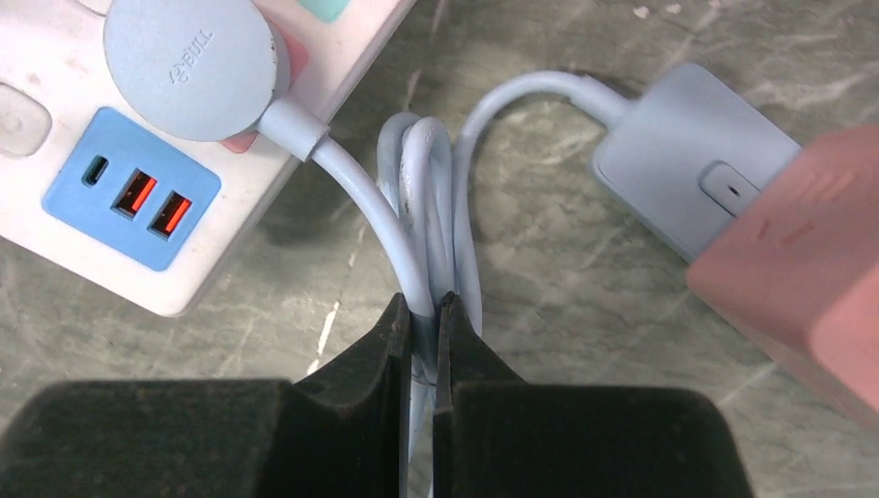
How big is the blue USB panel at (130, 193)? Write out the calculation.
Real size ≈ 3.3 cm
Edges: (100, 241), (164, 141)
Size in pixels = √((164 - 100)² + (241 - 141)²) = 119 px
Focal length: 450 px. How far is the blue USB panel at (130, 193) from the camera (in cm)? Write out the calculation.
Depth = focal length · real size / size in pixels = 450 · 3.3 / 119 = 12.5 cm
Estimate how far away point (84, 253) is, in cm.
12.4
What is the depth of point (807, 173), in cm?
13.0
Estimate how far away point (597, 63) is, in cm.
16.1
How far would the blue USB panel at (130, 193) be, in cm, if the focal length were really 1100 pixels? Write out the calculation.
Depth = focal length · real size / size in pixels = 1100 · 3.3 / 119 = 30.5 cm
